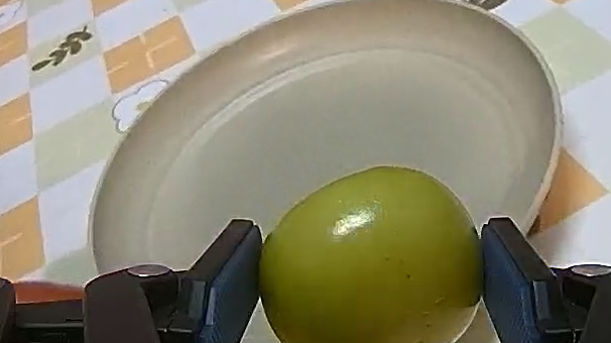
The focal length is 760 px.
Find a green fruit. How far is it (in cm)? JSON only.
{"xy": [374, 268], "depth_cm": 12.5}
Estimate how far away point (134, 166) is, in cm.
33.2
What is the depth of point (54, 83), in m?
0.453
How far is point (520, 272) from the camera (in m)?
0.110
